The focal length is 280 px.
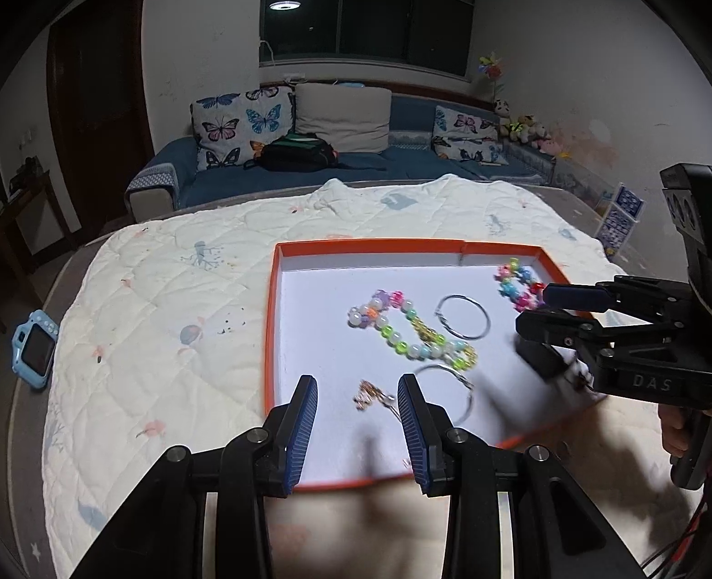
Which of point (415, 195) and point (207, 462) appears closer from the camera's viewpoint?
point (207, 462)

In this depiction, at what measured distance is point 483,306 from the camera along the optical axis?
24.0cm

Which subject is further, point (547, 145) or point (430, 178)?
point (547, 145)

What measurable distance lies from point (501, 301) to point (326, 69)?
7.867ft

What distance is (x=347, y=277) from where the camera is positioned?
25.2cm

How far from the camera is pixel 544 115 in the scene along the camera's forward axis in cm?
153.3

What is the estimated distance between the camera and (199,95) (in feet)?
4.133

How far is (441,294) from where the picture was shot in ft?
0.808

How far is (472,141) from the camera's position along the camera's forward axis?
1.718 metres

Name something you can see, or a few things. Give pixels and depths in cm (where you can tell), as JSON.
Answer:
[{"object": "candy bead bracelet", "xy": [517, 285]}, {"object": "cream quilt", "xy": [152, 310], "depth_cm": 21.3}, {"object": "orange-rimmed white tray", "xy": [271, 310], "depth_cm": 18.4}, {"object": "gold drop earring", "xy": [371, 394], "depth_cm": 17.4}, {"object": "large silver hoop", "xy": [464, 317]}, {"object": "pastel bead bracelet", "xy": [405, 336]}]

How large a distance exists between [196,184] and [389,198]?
125.1 centimetres

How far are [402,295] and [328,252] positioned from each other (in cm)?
7.5

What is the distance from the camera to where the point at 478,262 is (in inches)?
11.05

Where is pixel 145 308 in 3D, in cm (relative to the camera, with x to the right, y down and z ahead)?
(-20.3, 1.5, 21.4)

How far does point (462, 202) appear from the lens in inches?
15.12

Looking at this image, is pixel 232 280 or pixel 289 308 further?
pixel 232 280

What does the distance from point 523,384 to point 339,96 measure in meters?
1.768

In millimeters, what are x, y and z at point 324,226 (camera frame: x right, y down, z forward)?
(-35, -72, 312)
